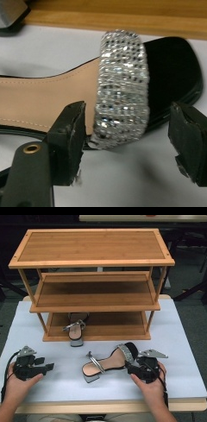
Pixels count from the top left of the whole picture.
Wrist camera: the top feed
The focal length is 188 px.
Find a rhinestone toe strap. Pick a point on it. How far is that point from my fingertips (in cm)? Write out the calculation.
Where the fingertips would meet: pixel (125, 114), depth ~ 11.2 cm
Rhinestone toe strap: pixel (122, 90), depth ~ 10.8 cm
Forward = object depth - fingertip depth = 10.8 - 11.2 = -0.4 cm
Right of the fingertips ~ -0.2 cm
Down from the fingertips ~ -1.4 cm
Distance = sqrt(forward**2 + right**2 + down**2) = sqrt((-0.4)**2 + (-0.2)**2 + (-1.4)**2) = 1.5 cm
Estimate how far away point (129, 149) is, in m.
0.136
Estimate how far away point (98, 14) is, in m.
0.220
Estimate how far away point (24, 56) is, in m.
0.219
